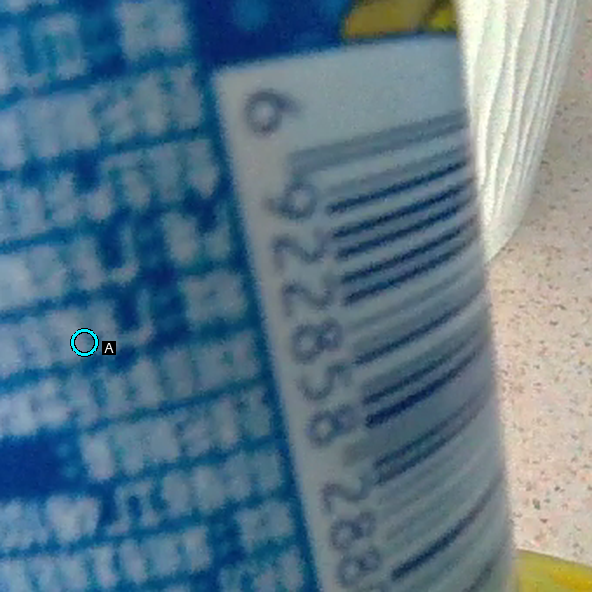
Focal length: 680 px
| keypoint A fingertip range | 56 mm |
